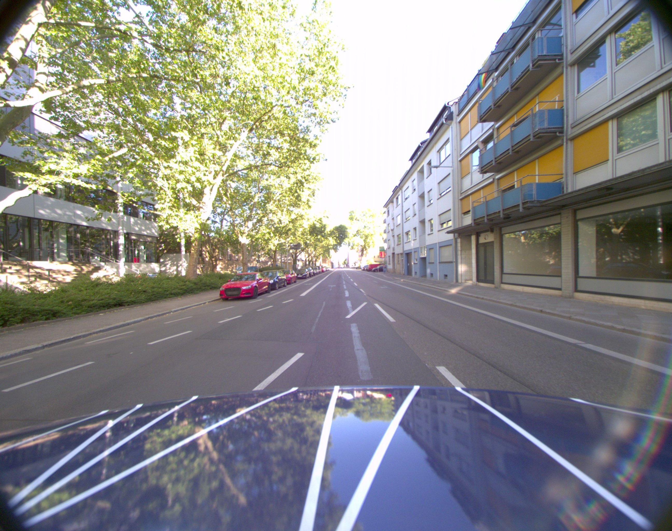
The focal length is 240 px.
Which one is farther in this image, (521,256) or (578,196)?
(521,256)

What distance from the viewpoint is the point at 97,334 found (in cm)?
654

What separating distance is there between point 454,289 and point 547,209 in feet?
21.8

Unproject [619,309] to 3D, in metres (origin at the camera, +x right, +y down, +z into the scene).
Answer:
(8.87, 1.29, 7.41)

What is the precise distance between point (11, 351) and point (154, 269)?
1028 inches

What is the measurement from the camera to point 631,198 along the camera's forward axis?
6.99 m

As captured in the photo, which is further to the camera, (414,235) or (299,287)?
(414,235)

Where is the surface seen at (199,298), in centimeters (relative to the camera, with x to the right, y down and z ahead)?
(-779, 172, 1334)

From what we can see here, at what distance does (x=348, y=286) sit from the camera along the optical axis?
1852cm

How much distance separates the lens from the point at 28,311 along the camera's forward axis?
6744mm

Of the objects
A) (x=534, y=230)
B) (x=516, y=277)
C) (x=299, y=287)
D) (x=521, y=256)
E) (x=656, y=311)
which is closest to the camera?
(x=656, y=311)

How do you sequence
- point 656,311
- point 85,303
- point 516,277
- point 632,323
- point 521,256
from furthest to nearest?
point 521,256
point 516,277
point 85,303
point 656,311
point 632,323

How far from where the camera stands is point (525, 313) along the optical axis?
8.16m

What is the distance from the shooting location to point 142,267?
25.6 metres

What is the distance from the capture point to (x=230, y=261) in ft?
169

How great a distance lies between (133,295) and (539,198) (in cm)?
1736

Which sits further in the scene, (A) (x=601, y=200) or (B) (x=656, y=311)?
(A) (x=601, y=200)

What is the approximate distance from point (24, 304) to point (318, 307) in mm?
8764

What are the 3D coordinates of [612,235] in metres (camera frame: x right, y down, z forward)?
(14.77, -1.75, 12.68)

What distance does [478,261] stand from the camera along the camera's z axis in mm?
14936

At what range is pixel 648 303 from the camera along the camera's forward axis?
22.2 feet

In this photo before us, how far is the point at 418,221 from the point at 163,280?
928 inches

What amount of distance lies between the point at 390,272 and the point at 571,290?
32483 millimetres
